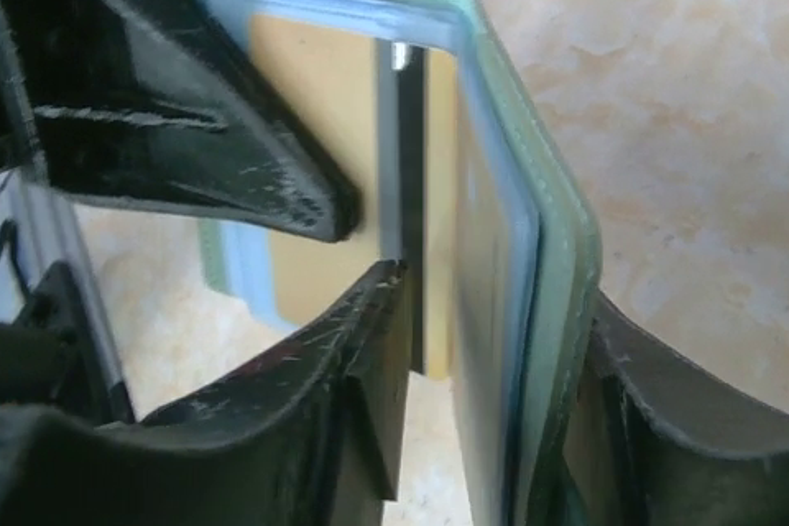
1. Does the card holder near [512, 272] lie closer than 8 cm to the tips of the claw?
yes
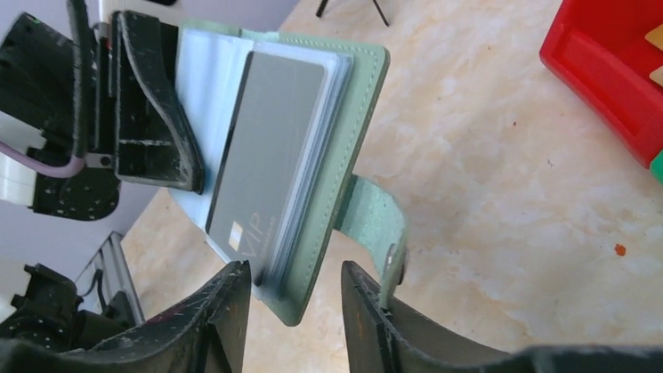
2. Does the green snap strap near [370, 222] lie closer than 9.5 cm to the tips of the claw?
yes
